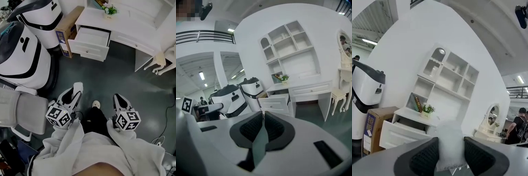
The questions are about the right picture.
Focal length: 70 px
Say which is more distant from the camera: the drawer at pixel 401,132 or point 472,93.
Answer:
Point 472,93.
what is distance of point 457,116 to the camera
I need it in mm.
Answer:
~1401 millimeters.
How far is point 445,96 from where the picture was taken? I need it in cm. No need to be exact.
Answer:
~142 centimeters.
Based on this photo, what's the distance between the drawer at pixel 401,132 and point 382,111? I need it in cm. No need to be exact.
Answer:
~44 centimeters.
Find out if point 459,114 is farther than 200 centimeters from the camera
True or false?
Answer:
False.
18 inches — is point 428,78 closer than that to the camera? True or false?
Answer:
False.
